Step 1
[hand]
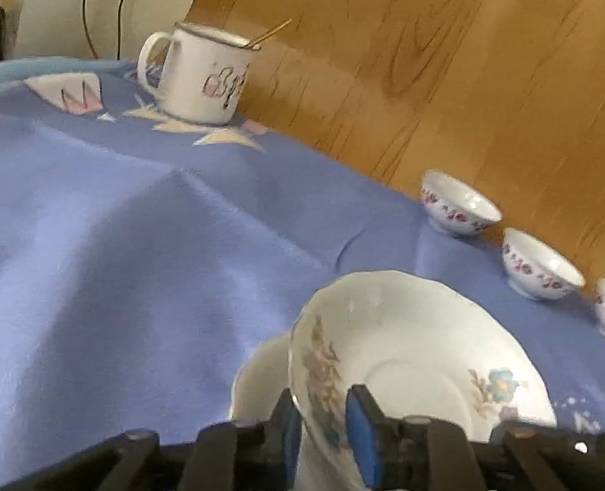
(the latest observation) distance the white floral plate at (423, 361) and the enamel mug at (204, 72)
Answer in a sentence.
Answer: The segment joining the white floral plate at (423, 361) and the enamel mug at (204, 72) has a length of 336 millimeters.
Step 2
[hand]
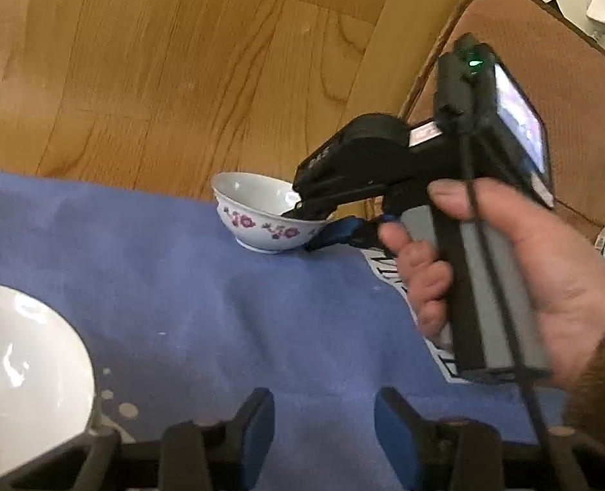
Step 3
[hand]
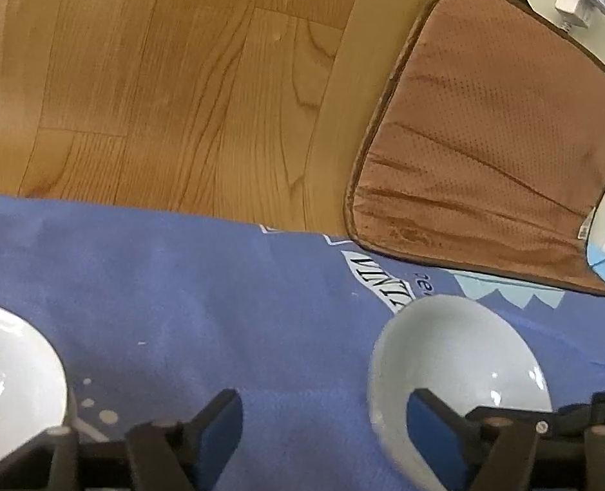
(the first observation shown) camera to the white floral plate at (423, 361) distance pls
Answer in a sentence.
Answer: Relative to the camera, the white floral plate at (423, 361) sits at a depth of 192 millimeters.
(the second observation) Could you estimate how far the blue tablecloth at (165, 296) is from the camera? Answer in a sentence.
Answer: The blue tablecloth at (165, 296) has a depth from the camera of 245 millimeters.
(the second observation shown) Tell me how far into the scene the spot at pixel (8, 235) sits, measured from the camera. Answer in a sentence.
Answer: The z-distance from the camera to the spot at pixel (8, 235) is 251 millimeters.
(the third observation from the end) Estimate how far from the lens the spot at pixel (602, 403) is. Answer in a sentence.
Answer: The spot at pixel (602, 403) appears at a camera distance of 285 millimeters.
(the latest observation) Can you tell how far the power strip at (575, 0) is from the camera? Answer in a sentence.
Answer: The camera is separated from the power strip at (575, 0) by 420 millimeters.
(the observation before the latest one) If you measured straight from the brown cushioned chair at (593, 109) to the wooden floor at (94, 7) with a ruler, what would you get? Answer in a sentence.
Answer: The segment joining the brown cushioned chair at (593, 109) and the wooden floor at (94, 7) has a length of 536 millimeters.
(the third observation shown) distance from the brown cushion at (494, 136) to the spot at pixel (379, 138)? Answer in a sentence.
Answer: As the crow flies, the brown cushion at (494, 136) to the spot at pixel (379, 138) is 136 millimeters.
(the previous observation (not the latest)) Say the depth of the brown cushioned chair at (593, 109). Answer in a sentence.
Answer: The depth of the brown cushioned chair at (593, 109) is 476 millimeters.
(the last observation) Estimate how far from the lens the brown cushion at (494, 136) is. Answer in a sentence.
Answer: Along the camera's viewing axis, the brown cushion at (494, 136) is 490 millimeters out.
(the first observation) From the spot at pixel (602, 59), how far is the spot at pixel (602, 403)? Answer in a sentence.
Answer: The real-world distance between the spot at pixel (602, 59) and the spot at pixel (602, 403) is approximately 370 millimeters.
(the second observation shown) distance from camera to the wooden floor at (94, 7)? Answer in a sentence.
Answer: By my estimate, the wooden floor at (94, 7) is 356 millimeters from the camera.
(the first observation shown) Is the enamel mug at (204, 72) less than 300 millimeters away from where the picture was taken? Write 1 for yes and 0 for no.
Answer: 0
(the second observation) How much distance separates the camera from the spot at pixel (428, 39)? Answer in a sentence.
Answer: The camera sees the spot at pixel (428, 39) at a depth of 430 millimeters.
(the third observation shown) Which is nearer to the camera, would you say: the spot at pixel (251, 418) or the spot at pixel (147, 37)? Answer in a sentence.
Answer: Between the spot at pixel (251, 418) and the spot at pixel (147, 37), the one closer to the camera is the spot at pixel (251, 418).
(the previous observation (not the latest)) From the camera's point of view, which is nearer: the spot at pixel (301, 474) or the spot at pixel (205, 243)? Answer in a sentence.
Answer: The nearer to the camera, of the spot at pixel (301, 474) and the spot at pixel (205, 243), is the spot at pixel (301, 474).
